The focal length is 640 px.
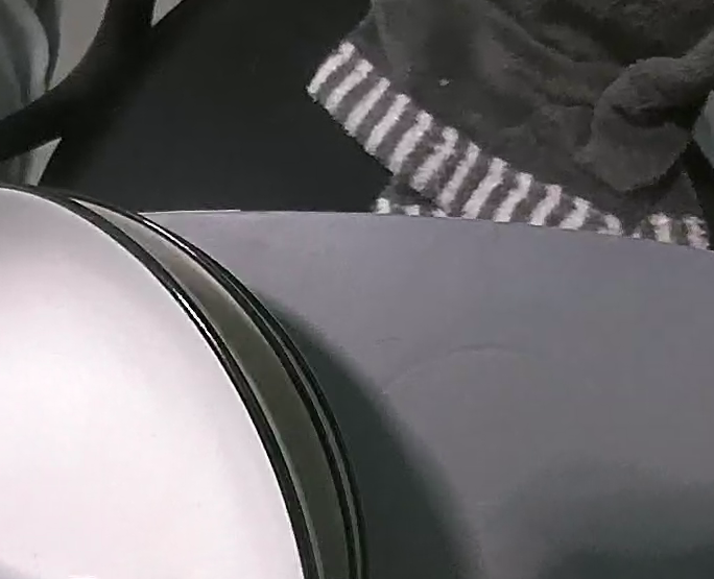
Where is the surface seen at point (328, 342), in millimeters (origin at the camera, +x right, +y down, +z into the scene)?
(-7, 12, 150)

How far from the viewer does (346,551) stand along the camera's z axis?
105 millimetres

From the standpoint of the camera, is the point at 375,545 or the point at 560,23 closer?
the point at 375,545

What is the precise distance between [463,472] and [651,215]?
0.768 ft

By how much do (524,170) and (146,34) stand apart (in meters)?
0.264

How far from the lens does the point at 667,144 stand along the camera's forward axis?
1.002ft

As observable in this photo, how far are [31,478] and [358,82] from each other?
0.292 m

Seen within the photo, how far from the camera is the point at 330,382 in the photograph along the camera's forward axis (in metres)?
0.149

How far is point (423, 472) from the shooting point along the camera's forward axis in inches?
5.68

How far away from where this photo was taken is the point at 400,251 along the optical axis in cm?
15.0

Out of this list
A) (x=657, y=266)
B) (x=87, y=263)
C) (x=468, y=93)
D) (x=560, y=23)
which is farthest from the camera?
(x=468, y=93)

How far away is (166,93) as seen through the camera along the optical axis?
1.306ft

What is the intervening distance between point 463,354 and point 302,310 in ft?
0.128

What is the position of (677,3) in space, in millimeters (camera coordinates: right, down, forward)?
(148, -134, 242)

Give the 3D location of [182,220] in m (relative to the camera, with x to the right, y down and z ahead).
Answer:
(-0.044, -0.018, 0.160)

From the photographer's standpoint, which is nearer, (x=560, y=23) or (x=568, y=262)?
(x=568, y=262)

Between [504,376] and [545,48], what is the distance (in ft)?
0.814

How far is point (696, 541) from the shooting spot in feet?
0.437

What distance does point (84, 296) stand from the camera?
0.124m

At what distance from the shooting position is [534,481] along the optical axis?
5.53 inches

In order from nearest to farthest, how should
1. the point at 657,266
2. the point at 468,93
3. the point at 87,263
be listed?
1. the point at 87,263
2. the point at 657,266
3. the point at 468,93

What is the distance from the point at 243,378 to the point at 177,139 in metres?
0.327

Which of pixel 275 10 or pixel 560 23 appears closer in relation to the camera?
pixel 560 23
